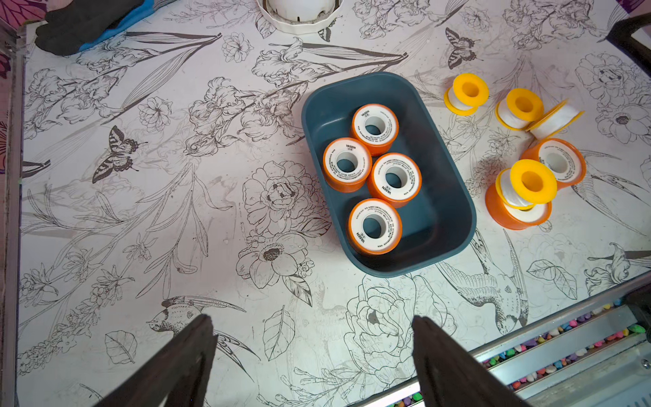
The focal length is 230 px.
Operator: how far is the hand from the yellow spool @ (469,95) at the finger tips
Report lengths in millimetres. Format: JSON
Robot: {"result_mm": 435}
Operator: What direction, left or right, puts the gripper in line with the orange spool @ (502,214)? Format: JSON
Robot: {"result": "right"}
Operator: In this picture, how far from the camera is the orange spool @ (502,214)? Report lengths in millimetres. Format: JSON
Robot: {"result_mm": 314}
